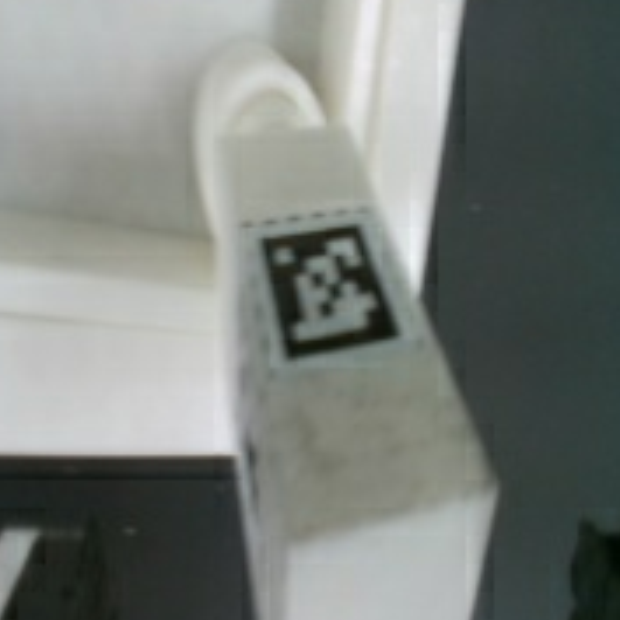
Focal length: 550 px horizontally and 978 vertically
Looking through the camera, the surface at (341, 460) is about 0.082 meters away.
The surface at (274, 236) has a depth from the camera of 0.109 meters.
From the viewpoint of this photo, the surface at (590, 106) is 0.207 meters away.
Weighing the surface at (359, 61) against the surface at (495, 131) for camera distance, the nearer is the surface at (359, 61).
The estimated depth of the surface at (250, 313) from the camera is 0.098 meters.
